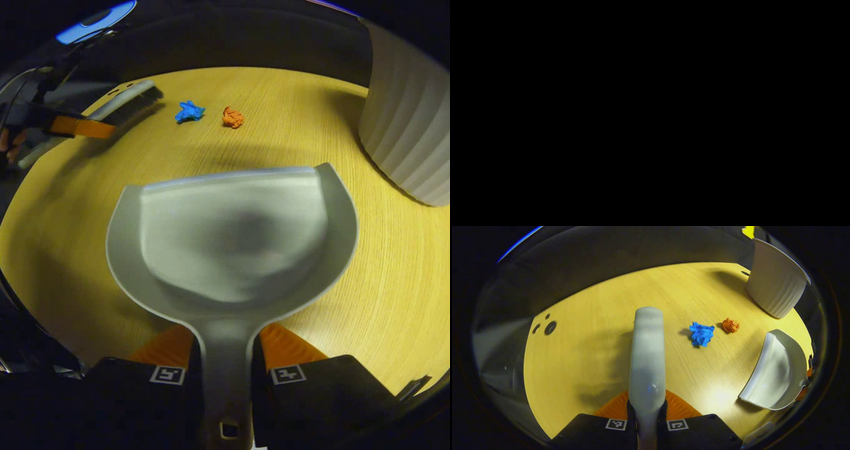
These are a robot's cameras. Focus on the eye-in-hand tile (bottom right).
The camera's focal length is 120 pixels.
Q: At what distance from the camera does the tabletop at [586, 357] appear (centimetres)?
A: approximately 19.7cm
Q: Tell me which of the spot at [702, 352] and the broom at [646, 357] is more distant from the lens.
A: the spot at [702, 352]
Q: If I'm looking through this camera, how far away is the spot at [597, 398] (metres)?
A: approximately 0.158m
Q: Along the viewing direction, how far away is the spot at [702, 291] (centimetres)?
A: approximately 26.2cm
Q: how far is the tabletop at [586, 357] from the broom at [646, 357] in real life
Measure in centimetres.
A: approximately 14.3cm
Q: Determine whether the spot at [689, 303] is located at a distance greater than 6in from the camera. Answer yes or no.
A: yes
